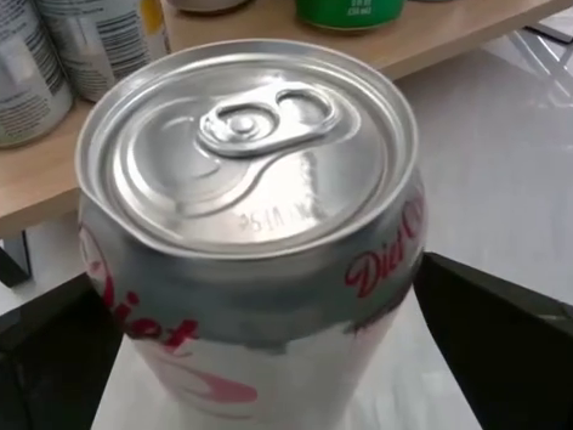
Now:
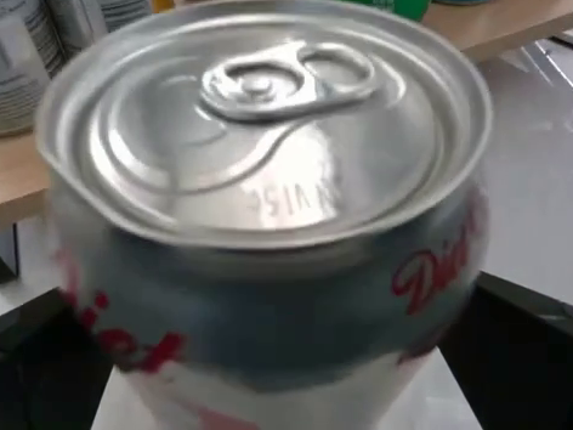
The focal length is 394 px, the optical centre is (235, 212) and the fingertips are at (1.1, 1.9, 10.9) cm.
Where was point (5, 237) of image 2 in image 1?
[16, 241]
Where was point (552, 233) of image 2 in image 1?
[533, 210]
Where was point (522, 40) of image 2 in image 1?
[498, 33]
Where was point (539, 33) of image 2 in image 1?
[514, 24]
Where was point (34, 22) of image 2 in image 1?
[34, 41]
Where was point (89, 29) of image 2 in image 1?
[84, 45]
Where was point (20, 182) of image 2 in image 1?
[30, 192]
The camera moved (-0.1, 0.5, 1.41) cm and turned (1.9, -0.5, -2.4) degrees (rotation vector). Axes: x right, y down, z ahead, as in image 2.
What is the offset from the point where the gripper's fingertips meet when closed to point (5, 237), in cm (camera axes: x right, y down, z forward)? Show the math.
Match in image 1: (16, 241)
Lens distortion: small
Without the rotation = (16, 241) rotated by (-1.9, 0.5, 2.4) degrees = (19, 245)
Parallax in x = 19 - 5 = 14 px
Pixels from centre = 19 - 235 = -216 px
Depth = (focal length * move right - pixels from centre * move ahead) / parallax = (394 * (-0.1) - (-216) * 1.41) / 14 = (-39.4 - (-304.56)) / 14 = 265.16 / 14 = 18.9 cm
Right of the camera = (x - centre x) * depth / focal length = (5 - 235) * 18.9 / 394 = -11.0 cm
Down from the camera = (y - centre y) * depth / focal length = (237 - 212) * 18.9 / 394 = 1.2 cm
Offset = (right, down, depth) - fingertips = (-11.0, 1.2, 18.9) - (1.1, 1.9, 10.9) = (-12.1, -0.7, 8.0) cm
Between the fingers? no
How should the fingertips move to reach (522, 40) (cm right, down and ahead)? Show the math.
Match in image 1: (498, 33)
Lens distortion: small
Without the rotation = (498, 33) rotated by (-1.9, 0.5, 2.4) degrees = (506, 59)
Parallax in y = 59 - 40 = 19 px
Pixels from centre = 59 - 212 = -153 px
Depth = (focal length * move down - pixels from centre * move ahead) / parallax = (394 * 0.5 - (-153) * 1.41) / 19 = (197 - (-215.73)) / 19 = 412.73 / 19 = 21.7 cm
Right of the camera ≈ 16.1 cm
Down from the camera ≈ -9.6 cm
Offset = (right, down, depth) - fingertips = (16.1, -9.6, 21.7) - (1.1, 1.9, 10.9) = (15.0, -11.5, 10.8) cm
Between the fingers? no
